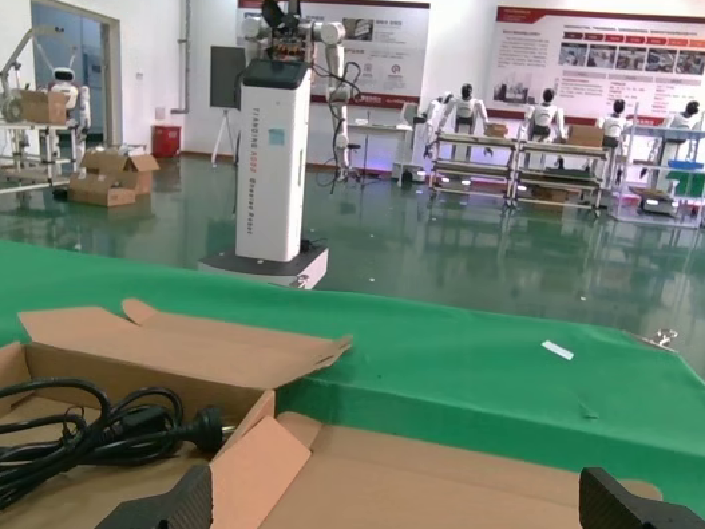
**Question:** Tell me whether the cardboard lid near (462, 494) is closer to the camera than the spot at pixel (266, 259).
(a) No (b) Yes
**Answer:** b

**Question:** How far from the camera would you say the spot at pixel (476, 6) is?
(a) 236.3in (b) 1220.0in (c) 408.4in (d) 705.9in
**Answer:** a

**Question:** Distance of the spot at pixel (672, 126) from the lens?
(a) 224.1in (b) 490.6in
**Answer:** a

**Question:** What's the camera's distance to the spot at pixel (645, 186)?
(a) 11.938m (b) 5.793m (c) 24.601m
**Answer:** b

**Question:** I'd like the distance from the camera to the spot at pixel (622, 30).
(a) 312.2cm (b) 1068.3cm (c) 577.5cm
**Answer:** c

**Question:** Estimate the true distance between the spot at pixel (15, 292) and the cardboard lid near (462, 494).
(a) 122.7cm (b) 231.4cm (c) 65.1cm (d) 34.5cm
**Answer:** c

